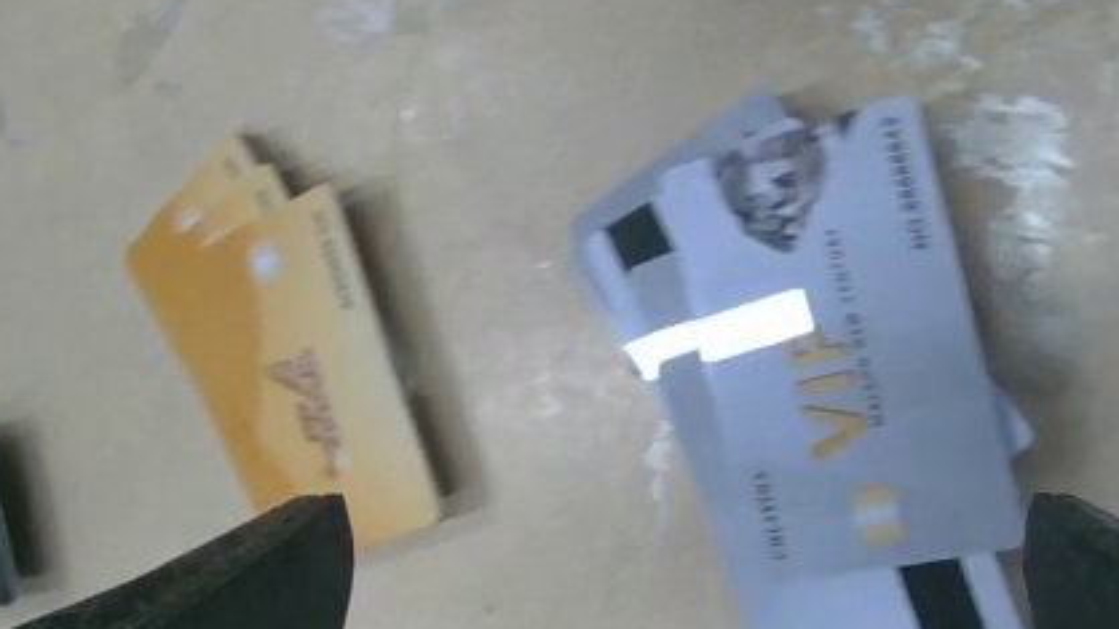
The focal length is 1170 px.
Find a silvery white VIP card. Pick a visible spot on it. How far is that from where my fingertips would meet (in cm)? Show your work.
Where the fingertips would meet: at (681, 532), depth ≈ 14.8 cm
Silvery white VIP card: at (860, 424), depth ≈ 22.3 cm
Forward = object depth - fingertip depth = 22.3 - 14.8 = 7.5 cm
Right of the fingertips ≈ 3.3 cm
Down from the fingertips ≈ -0.7 cm
Straight-line distance = √(forward² + right² + down²) = √(7.5² + 3.3² + (-0.7)²) = 8.2 cm
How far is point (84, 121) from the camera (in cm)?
32.9
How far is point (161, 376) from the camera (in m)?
0.326
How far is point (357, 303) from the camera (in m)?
0.278
